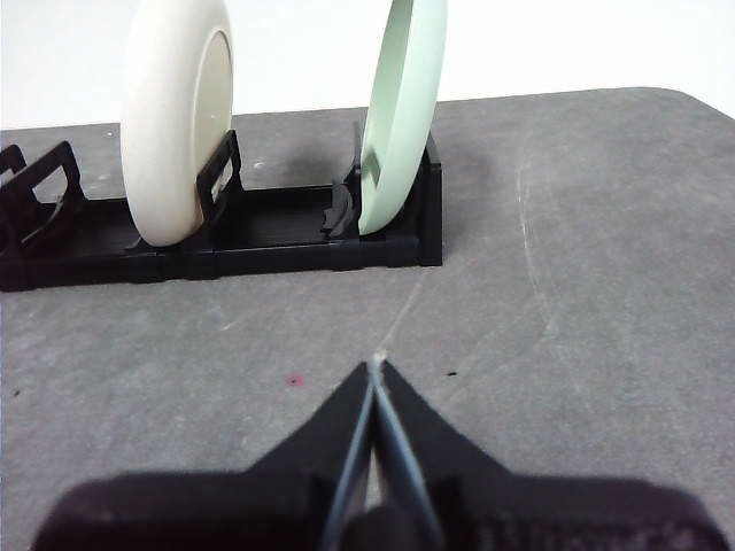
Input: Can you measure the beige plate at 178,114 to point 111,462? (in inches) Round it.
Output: roughly 8 inches
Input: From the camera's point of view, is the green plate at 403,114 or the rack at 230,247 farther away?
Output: the rack
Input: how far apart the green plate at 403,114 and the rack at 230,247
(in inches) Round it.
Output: roughly 7 inches
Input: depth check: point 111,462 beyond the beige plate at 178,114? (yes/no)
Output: no
